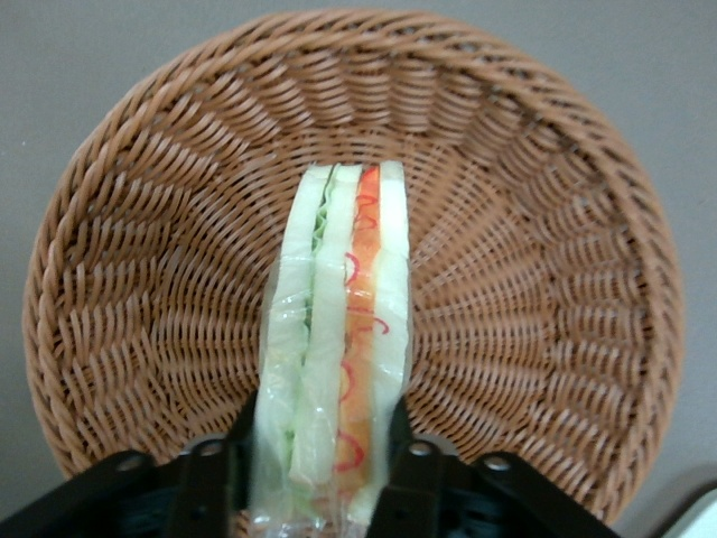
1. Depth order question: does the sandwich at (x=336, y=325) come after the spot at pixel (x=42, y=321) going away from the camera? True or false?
False
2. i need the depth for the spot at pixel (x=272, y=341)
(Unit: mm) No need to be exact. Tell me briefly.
141 millimeters from the camera.
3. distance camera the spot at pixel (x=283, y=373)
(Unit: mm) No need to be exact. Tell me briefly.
137 millimeters, roughly.
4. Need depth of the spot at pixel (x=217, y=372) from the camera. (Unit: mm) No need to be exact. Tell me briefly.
Approximately 237 millimeters.
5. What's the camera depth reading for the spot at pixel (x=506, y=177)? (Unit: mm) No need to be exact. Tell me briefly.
Roughly 217 millimeters from the viewpoint.
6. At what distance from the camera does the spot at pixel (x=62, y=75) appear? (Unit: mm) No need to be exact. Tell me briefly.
226 millimeters, roughly.
